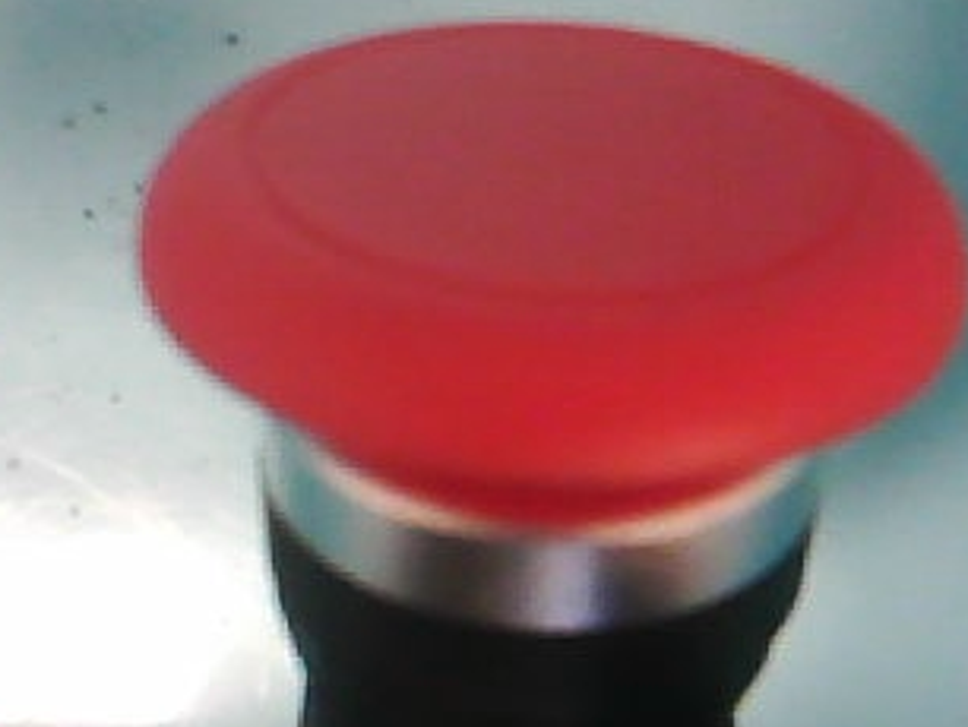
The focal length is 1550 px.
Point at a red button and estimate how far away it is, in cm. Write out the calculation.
Location: (564, 273)
Edges: (147, 274), (963, 274)
Apparent size = 963 - 147 = 816 px
Real size ≈ 4.1 cm
Depth = focal length * real size / apparent size = 1550 * 4.1 / 816 = 7.8 cm
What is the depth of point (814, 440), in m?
0.074
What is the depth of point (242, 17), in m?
0.146
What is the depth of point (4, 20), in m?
0.144
